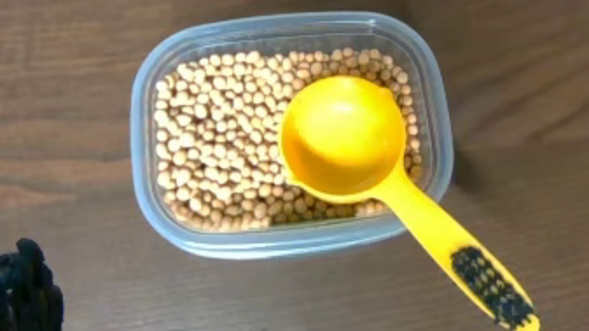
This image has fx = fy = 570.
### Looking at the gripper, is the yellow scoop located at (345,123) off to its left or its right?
Right.

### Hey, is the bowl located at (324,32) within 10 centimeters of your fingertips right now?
No.

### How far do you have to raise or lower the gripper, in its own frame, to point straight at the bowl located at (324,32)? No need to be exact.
3 centimeters down.

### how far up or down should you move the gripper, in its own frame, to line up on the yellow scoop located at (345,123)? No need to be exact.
7 centimeters down.

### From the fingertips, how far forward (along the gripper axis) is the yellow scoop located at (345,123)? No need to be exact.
19 centimeters.

